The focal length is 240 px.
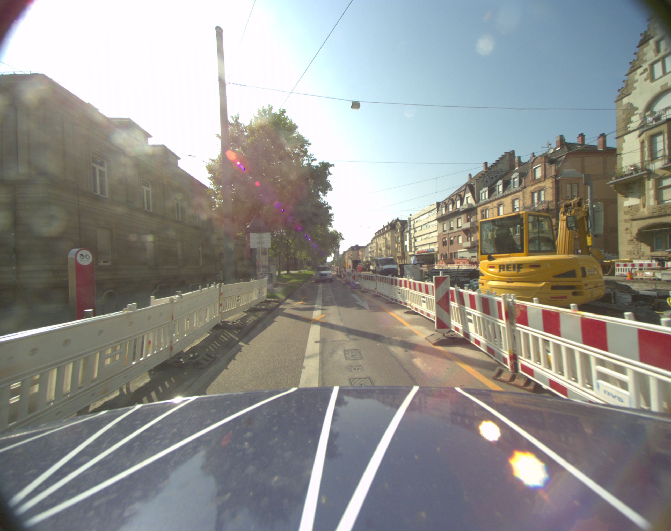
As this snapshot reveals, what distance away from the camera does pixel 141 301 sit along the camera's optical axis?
11794 mm

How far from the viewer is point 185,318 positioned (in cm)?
436

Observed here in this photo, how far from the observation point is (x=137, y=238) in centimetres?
1520

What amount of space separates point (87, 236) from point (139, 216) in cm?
391

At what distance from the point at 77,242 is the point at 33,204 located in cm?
203

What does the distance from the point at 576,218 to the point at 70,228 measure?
19.6 metres

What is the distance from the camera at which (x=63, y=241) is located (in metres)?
10.9

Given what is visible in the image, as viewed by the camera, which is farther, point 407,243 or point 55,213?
point 407,243

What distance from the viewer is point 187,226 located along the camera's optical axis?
20499 millimetres

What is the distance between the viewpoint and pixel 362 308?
9440 millimetres

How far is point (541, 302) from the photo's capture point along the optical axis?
4395 mm

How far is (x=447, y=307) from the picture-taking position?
14.8 ft

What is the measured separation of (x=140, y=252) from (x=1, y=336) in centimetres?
1079

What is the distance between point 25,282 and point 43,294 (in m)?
0.97

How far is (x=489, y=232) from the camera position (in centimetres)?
583

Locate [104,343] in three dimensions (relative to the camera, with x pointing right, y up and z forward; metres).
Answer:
(-2.61, -0.85, 2.65)

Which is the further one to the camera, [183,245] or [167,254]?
[183,245]

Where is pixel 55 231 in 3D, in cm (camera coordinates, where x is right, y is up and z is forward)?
(-1260, 165, 1056)

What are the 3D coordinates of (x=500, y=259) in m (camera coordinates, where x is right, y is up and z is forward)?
(3.73, 0.20, 5.38)

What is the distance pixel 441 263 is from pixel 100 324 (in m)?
48.8

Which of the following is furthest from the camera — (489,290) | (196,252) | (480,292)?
(196,252)

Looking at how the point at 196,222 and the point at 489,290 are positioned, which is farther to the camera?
the point at 196,222

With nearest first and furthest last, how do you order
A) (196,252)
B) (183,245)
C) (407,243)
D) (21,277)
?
(21,277) → (183,245) → (196,252) → (407,243)
